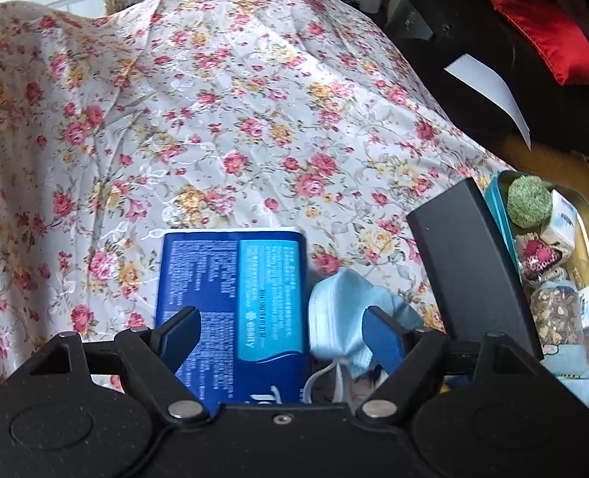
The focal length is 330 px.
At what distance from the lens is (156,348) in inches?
3.56

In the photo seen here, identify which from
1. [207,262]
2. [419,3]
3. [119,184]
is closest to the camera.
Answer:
[207,262]

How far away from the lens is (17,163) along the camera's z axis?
21.8cm

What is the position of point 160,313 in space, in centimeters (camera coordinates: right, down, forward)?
(-7.9, 4.5, 18.1)

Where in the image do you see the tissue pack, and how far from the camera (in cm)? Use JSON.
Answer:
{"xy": [232, 301], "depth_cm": 18.5}

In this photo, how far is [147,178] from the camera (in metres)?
0.292

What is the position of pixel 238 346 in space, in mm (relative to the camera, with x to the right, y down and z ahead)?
(-31, 59, 174)

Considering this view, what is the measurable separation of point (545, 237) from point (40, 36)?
649 mm

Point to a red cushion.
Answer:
(546, 36)

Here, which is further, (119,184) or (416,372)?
(119,184)

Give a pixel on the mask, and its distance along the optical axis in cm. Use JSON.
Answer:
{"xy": [347, 305], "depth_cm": 17.8}

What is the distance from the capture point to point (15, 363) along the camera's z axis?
0.571 ft

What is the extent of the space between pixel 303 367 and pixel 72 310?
0.649 ft

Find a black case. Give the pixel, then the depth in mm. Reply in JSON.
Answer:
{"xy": [471, 270], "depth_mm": 231}

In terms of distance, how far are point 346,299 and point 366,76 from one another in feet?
1.106

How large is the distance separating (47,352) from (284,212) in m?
0.229

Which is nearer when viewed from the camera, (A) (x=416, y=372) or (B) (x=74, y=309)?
(A) (x=416, y=372)

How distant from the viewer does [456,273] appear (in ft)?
0.789

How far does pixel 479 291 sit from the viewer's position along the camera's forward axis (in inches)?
8.78

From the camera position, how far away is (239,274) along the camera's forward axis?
0.194 metres

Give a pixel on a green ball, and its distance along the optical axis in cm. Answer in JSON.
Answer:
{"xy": [528, 202], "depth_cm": 29.7}

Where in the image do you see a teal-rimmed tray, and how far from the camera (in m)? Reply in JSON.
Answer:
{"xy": [500, 208], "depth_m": 0.304}

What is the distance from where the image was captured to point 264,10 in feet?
1.328
